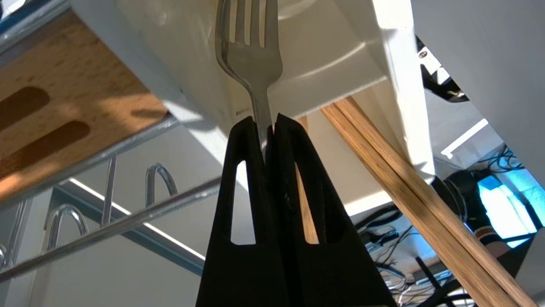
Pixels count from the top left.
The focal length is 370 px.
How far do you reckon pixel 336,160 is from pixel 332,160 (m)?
About 0.002 metres.

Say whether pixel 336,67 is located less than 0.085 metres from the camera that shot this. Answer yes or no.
No.

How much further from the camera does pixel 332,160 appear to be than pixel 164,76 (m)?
About 0.090 metres.

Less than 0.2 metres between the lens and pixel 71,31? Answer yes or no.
Yes.

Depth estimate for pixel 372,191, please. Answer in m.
About 0.188 metres.

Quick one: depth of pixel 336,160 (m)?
About 0.195 metres.

